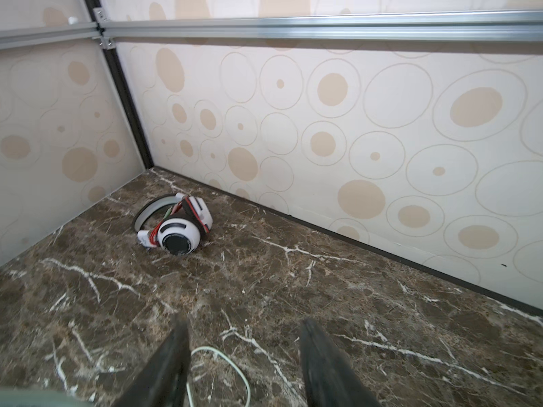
Q1. Compute the depth of the white headphones at pixel (181, 229) in camera coordinates.
A1. 51.5 centimeters

Q2. Left of the end effector or right of it, where's the white headphones at pixel (181, 229)?
A2. Left

